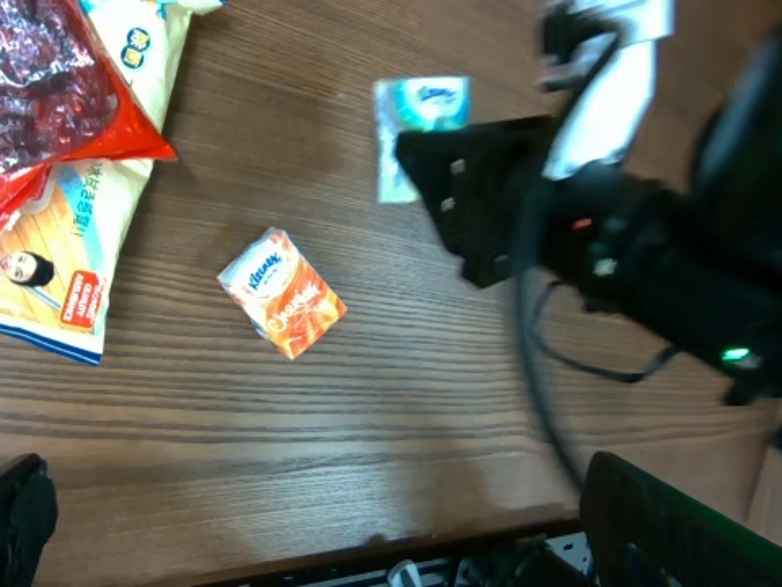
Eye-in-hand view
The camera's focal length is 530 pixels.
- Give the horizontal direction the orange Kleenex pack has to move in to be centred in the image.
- Right.
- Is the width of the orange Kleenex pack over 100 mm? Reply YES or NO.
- NO.
